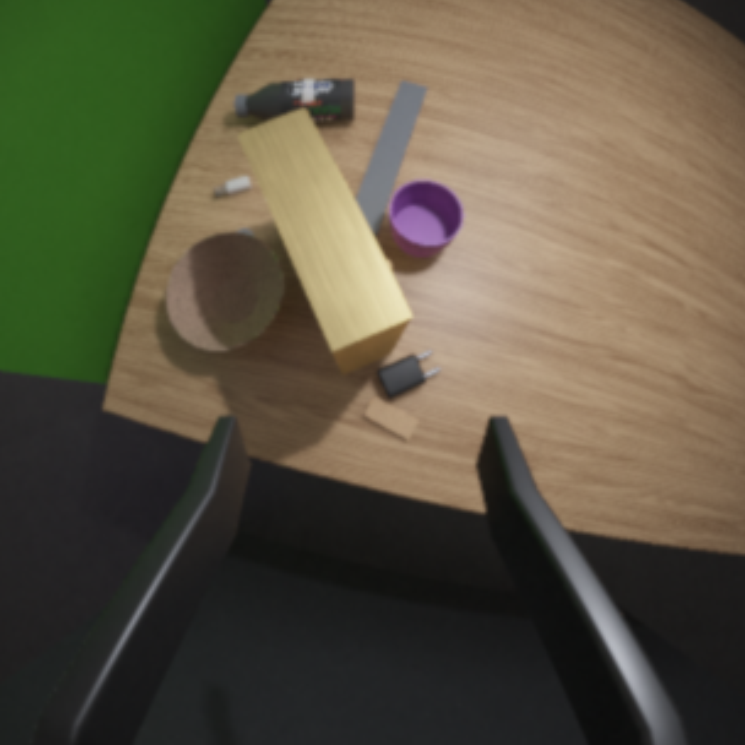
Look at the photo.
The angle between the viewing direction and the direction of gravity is 6 deg.
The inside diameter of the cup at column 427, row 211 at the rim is 7.0 centimetres.
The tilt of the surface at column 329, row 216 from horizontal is 0 deg.
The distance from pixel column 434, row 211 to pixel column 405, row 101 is 16.3 centimetres.
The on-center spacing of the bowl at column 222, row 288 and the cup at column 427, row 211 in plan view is 21.0 centimetres.
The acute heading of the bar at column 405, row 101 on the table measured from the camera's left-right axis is 73 deg.
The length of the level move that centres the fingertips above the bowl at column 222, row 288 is 18.0 centimetres.
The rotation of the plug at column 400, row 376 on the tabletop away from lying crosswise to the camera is 25 deg.
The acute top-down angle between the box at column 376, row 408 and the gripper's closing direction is 29 deg.
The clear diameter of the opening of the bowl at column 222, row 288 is 11.6 centimetres.
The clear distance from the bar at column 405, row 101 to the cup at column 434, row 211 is 1.1 centimetres.
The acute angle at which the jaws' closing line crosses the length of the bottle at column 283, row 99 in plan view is 1 deg.
